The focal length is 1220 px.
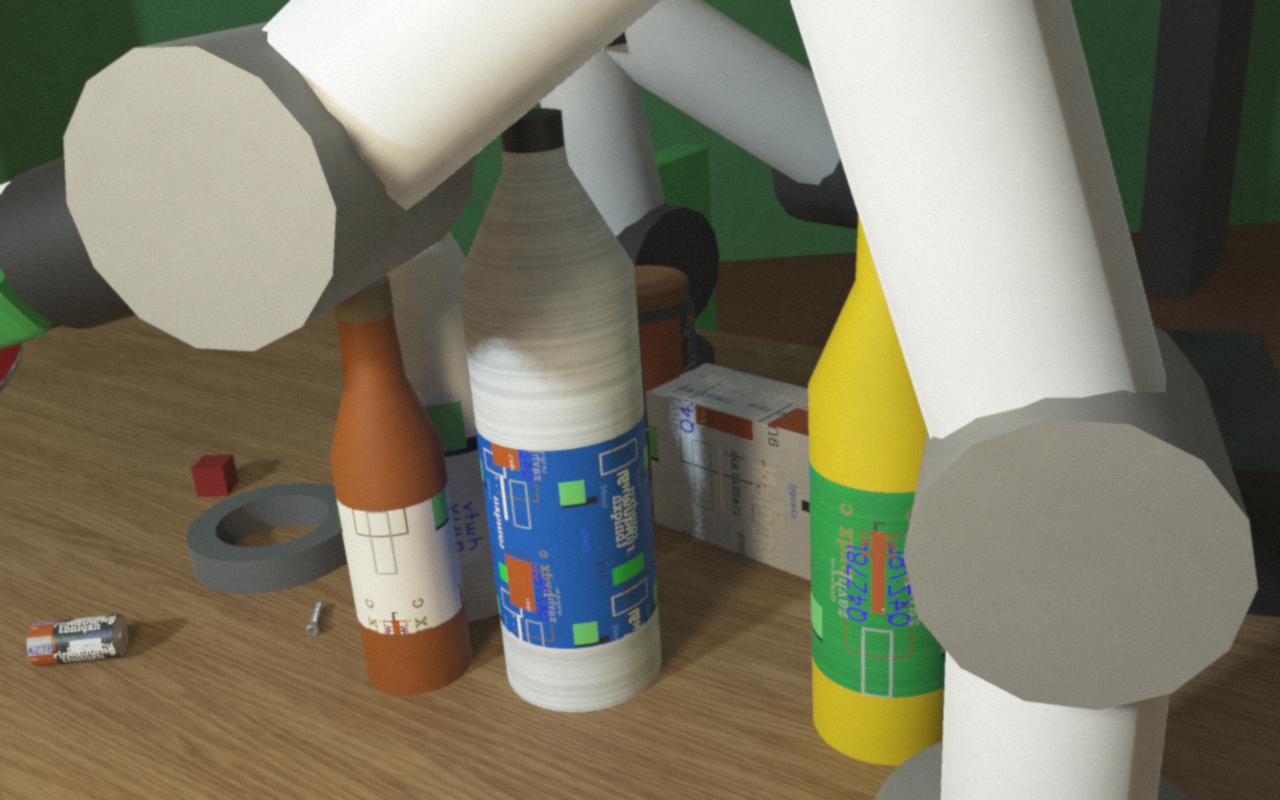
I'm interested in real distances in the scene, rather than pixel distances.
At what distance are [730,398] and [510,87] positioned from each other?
1.330 ft

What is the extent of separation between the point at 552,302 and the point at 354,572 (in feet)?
0.666

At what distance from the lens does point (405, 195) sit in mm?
447

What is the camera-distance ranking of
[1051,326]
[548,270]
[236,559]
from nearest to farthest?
[1051,326] < [548,270] < [236,559]

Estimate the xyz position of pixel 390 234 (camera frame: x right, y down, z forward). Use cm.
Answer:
(-9.2, -6.1, 45.0)

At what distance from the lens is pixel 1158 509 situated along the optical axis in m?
0.379

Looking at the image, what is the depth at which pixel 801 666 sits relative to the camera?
2.240ft

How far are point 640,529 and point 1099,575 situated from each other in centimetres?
28.9

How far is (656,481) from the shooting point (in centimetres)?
83.6

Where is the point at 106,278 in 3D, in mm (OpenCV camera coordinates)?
(-193, -44, 443)

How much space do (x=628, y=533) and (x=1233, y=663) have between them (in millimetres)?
335

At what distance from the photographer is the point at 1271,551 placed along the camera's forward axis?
2.238ft

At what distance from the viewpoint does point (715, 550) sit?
2.656ft

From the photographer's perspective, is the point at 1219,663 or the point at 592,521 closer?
the point at 592,521

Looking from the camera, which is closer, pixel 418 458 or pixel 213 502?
pixel 418 458

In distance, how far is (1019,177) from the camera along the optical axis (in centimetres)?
37.2

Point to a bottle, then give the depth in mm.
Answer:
(561, 431), 596 mm

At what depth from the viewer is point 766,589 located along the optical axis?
76.0 cm
